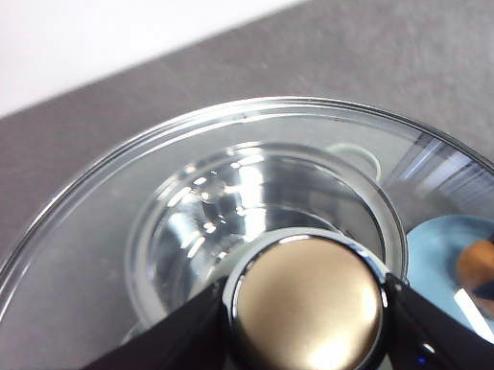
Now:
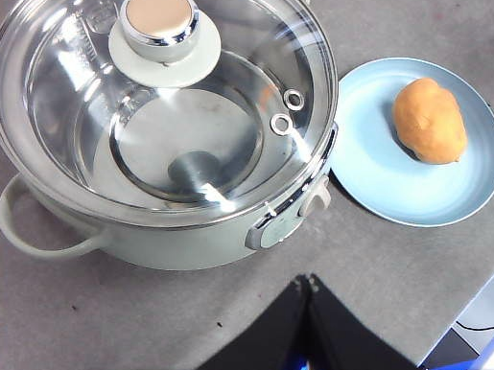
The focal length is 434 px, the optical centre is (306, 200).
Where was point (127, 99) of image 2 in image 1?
[223, 254]
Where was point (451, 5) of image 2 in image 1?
out of view
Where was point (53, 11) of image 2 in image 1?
[177, 190]
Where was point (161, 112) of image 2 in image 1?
hidden
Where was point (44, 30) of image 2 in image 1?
[169, 205]
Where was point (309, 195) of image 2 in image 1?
hidden
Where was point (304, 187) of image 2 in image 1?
hidden
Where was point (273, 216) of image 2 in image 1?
out of view
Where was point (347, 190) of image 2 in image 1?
hidden
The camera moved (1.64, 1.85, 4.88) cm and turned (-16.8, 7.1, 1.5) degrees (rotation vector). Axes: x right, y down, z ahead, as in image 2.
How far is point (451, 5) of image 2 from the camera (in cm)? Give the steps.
Same point in image 1: out of view, so can't triangulate
Depth ≈ 56.8 cm
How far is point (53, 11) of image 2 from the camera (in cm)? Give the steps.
Same point in image 1: (177, 190)
Lens distortion: small
With the camera's turn undone = (177, 190) rotated by (16.8, -7.1, -1.5) degrees = (105, 59)
Shift in x = 105 − 53 = 52 px
Pixels from centre = 105 − 306 = -201 px
Depth = (focal length × move right − pixels from centre × move ahead) / shift = (434 × 1.64 − (-201) × 4.88) / 52 = (711.76 − (-980.88)) / 52 = 1692.64 / 52 = 32.6 cm
